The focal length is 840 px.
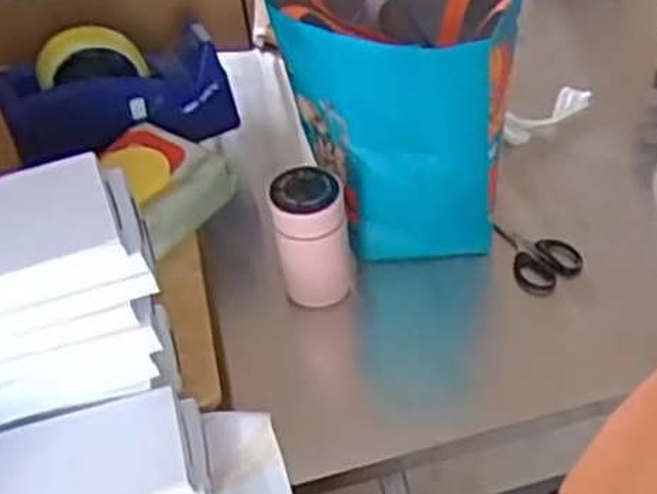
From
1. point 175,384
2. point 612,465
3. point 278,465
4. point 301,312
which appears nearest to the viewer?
point 612,465

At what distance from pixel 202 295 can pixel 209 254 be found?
7.5 centimetres

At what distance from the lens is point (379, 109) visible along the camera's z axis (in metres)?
0.72

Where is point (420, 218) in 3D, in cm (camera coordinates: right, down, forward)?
(9.0, -2.7, 80.5)

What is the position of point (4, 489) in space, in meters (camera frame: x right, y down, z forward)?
(-0.241, 0.186, 0.683)

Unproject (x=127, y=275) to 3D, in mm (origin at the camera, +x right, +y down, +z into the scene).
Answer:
(-129, 21, 591)

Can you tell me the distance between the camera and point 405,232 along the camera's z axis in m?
0.82

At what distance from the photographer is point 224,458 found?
2.127 feet

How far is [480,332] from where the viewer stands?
777 mm

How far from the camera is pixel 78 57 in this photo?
0.85m

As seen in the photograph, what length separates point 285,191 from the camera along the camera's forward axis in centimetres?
74.8

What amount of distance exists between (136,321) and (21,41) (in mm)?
560

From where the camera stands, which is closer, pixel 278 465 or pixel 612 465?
pixel 612 465

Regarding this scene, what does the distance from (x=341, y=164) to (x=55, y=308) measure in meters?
0.32

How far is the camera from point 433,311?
807 mm

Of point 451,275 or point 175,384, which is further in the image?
point 451,275

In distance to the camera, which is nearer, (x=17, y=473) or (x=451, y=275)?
(x=17, y=473)

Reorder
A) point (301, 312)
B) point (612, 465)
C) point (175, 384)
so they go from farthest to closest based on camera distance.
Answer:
point (301, 312)
point (175, 384)
point (612, 465)

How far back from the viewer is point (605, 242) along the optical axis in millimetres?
838

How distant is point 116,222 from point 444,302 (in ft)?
1.13

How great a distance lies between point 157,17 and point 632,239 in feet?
1.88

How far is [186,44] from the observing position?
877 millimetres

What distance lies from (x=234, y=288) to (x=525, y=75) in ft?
1.83
